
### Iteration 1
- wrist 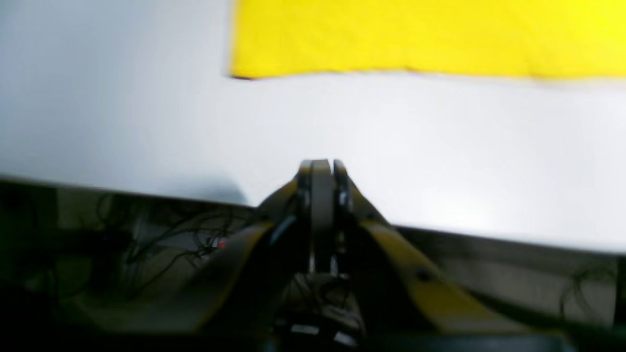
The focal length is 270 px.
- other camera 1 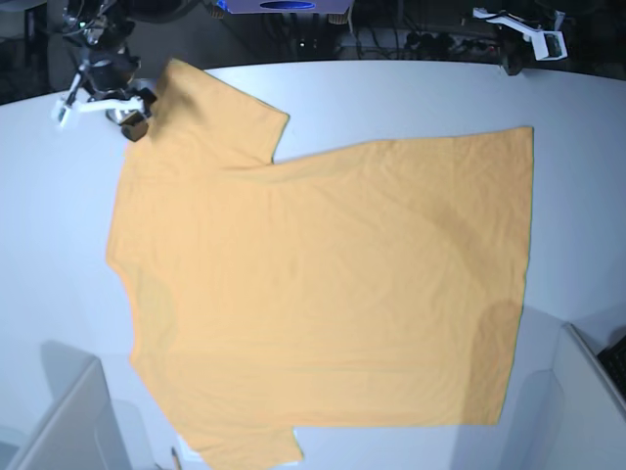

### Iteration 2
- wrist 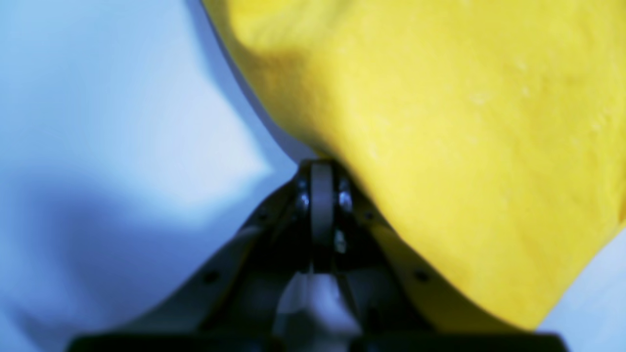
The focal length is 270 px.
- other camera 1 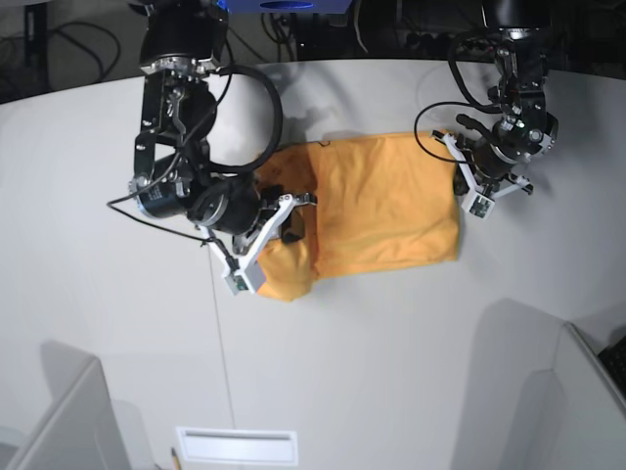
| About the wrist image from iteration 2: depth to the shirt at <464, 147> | 12 cm |
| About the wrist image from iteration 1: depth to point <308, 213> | 9 cm |
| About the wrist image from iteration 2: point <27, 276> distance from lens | 13 cm |
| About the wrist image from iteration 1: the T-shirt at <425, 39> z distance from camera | 20 cm |
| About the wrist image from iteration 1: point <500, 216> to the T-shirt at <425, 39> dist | 14 cm |
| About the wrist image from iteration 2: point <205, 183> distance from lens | 12 cm |
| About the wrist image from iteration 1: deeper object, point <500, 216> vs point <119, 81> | Point <119, 81> |
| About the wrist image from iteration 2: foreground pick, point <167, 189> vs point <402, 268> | Point <402, 268> |
